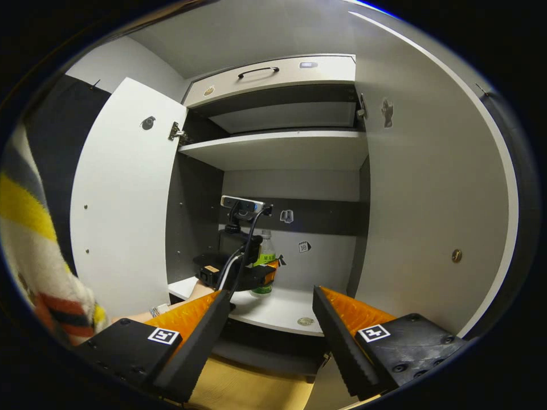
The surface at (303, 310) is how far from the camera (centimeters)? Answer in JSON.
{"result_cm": 37.6}

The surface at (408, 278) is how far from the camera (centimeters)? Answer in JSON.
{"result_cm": 10.6}

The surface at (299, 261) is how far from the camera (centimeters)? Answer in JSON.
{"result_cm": 54.6}

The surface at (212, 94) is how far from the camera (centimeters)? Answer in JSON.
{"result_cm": 39.2}

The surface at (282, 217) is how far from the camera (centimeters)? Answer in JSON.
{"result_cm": 57.6}

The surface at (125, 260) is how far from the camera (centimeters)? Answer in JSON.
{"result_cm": 29.0}

